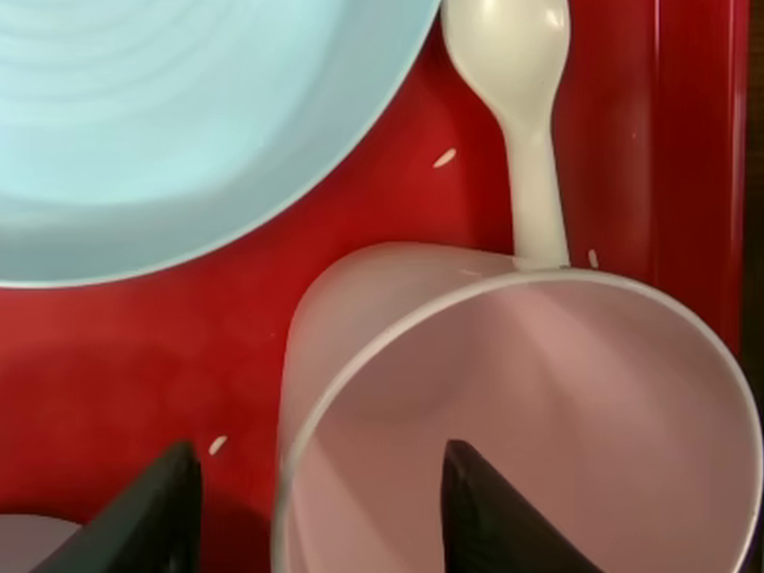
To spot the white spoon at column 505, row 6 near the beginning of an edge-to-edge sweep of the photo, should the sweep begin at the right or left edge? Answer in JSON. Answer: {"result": "right"}
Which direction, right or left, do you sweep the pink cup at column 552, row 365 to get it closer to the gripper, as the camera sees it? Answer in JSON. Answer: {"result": "left"}
